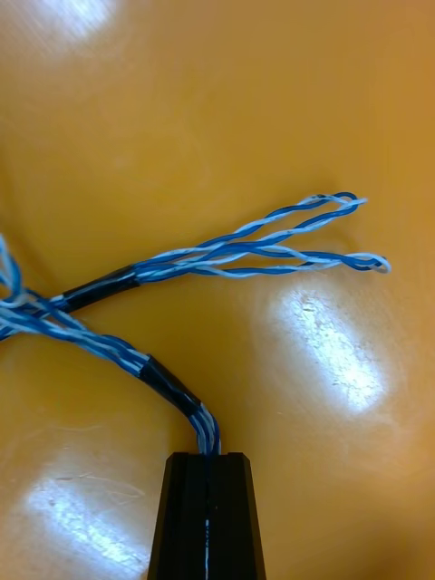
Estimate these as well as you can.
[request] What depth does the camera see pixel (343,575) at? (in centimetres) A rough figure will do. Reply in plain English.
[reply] Pixel (343,575) sits 12 cm from the camera.
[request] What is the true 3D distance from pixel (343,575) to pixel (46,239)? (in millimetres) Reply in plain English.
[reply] Going straight from pixel (343,575) to pixel (46,239) covers 147 mm.
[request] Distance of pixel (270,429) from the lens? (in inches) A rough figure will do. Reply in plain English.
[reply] The camera is separated from pixel (270,429) by 4 in.
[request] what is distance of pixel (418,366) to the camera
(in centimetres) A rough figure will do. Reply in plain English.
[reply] In camera coordinates, pixel (418,366) has a depth of 11 cm.
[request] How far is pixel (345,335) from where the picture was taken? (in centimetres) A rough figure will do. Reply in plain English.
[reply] In camera coordinates, pixel (345,335) has a depth of 10 cm.
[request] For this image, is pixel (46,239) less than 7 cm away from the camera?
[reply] no
